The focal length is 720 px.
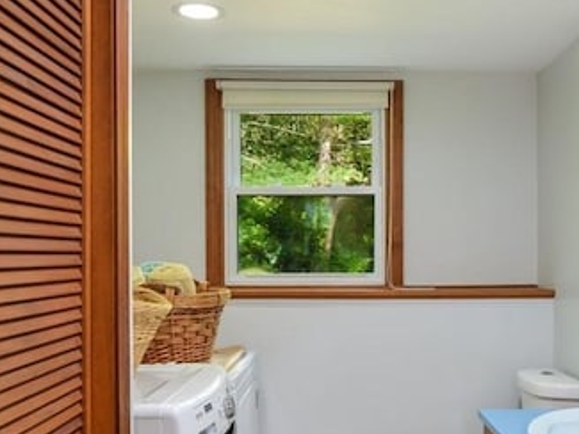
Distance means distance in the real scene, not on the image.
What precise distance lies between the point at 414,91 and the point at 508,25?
79 centimetres

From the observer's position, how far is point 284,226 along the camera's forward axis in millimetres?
3538

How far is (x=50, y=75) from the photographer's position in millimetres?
1335

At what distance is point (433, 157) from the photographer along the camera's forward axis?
3464 millimetres

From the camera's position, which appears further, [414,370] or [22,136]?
[414,370]

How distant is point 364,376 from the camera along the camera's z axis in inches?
128

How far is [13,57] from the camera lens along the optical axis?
1.18 m

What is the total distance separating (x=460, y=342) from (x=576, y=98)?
46.2 inches

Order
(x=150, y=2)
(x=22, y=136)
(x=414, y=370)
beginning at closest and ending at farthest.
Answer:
(x=22, y=136)
(x=150, y=2)
(x=414, y=370)

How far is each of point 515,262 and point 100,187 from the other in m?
2.44

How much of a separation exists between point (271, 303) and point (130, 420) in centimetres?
170

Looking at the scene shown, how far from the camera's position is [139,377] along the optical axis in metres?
2.26

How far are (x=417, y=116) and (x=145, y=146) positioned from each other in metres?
1.31

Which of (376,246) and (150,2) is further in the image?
(376,246)

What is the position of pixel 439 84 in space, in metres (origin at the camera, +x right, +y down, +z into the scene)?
(0.72, -0.64, 3.46)

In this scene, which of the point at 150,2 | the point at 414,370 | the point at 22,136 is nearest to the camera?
the point at 22,136

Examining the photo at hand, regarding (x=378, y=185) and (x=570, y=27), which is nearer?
(x=570, y=27)

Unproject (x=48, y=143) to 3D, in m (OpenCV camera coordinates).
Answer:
(-0.42, -0.13, 1.32)

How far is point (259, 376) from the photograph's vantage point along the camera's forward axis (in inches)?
128

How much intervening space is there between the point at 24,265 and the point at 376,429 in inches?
93.6

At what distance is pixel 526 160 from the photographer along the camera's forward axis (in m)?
3.45

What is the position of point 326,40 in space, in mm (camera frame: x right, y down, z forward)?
(155, -716, 2954)

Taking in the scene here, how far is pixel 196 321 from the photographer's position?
2526 millimetres
